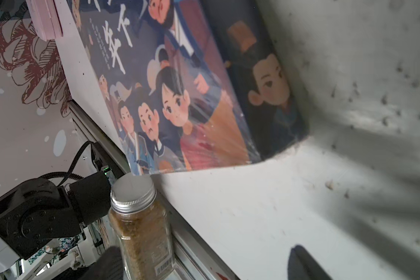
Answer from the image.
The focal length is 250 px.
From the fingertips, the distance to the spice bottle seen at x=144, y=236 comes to 167 millimetres.
